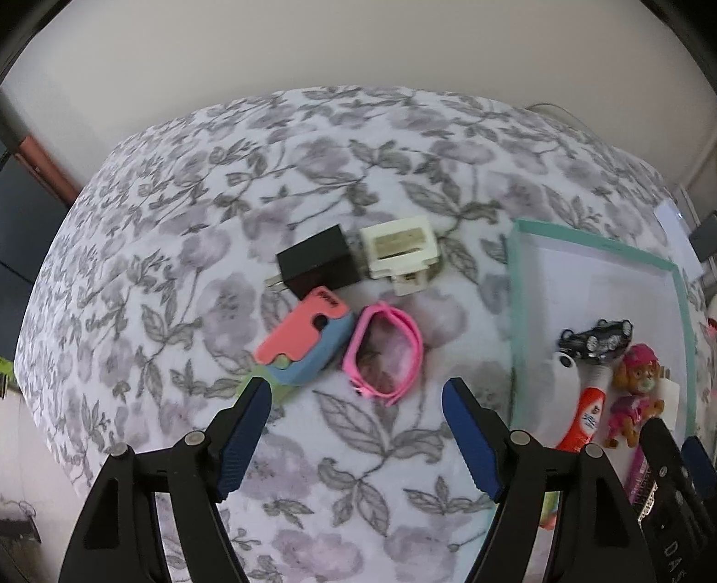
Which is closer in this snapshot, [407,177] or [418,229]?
[418,229]

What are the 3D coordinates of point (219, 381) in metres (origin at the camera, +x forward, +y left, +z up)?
(0.198, 0.112, -0.070)

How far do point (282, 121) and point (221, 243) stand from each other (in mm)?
210

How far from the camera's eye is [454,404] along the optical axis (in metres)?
0.098

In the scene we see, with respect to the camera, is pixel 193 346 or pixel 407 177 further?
pixel 407 177

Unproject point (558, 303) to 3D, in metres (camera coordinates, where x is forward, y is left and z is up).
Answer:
(0.186, -0.162, -0.007)

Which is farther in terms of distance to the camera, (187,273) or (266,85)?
(266,85)

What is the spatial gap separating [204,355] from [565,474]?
0.246 meters

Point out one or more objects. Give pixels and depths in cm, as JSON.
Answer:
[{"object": "teal tray", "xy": [517, 314], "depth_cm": 17.4}]

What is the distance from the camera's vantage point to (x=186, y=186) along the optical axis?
310mm

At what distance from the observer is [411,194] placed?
247mm

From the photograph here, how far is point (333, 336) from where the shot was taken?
0.183m

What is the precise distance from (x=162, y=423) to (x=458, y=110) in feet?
1.590

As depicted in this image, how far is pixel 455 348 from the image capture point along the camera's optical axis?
0.188m

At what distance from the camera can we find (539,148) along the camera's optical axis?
26.3 cm

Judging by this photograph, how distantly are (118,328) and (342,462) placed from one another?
28.2 cm

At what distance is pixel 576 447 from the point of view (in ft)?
0.406

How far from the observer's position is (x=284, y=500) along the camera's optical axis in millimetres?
155
